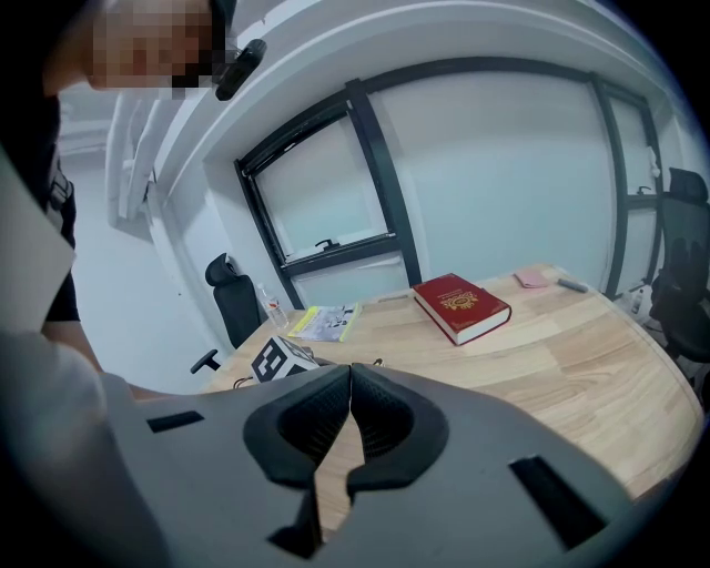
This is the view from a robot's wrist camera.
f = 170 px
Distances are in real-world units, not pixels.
I want to know how far the spot at pixel (490, 204) is from the spot at pixel (465, 287). Reply in plain English. Answer: The estimated distance from the spot at pixel (465, 287) to the spot at pixel (490, 204) is 647 millimeters.
Has the spot at pixel (434, 270) got more than 450 millimeters of space between it and the camera? (yes/no) Answer: Yes
Give me the depth of the spot at pixel (373, 328). Reply in plain English. Answer: The spot at pixel (373, 328) sits 528 millimeters from the camera.
The spot at pixel (448, 336) — depth? Reply in plain English. Answer: The spot at pixel (448, 336) appears at a camera distance of 384 millimeters.
Depth of the spot at pixel (220, 186) minus depth of the spot at pixel (490, 204)? Reply in plain English. Answer: Seen from the camera, the spot at pixel (220, 186) lies further off than the spot at pixel (490, 204) by about 119 millimeters.
What is the Euclidean distance between the spot at pixel (344, 338) and the spot at pixel (373, 328)? Reply in plain English. Answer: Measured point to point, the spot at pixel (344, 338) and the spot at pixel (373, 328) are 99 millimeters apart.
